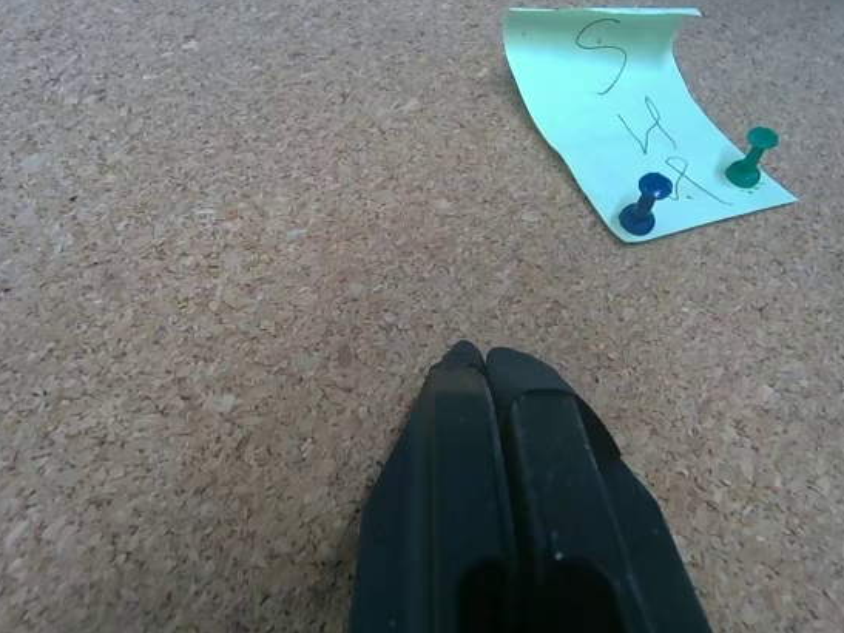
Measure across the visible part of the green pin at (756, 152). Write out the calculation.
True size ≈ 1.4 cm
Endpoints: (736, 185), (771, 129)
Size in the image = sqrt((771 - 736)^2 + (185 - 129)^2) = 66 px
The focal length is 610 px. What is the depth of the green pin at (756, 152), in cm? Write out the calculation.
Distance from the camera = focal length * true size / size in the image = 610 * 1.4 / 66 = 12.9 cm
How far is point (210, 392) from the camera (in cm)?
10.0
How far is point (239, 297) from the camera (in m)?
0.11
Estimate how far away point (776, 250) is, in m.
0.13
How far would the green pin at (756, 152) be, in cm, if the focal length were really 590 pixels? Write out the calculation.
Distance from the camera = focal length * true size / size in the image = 590 * 1.4 / 66 = 12.5 cm
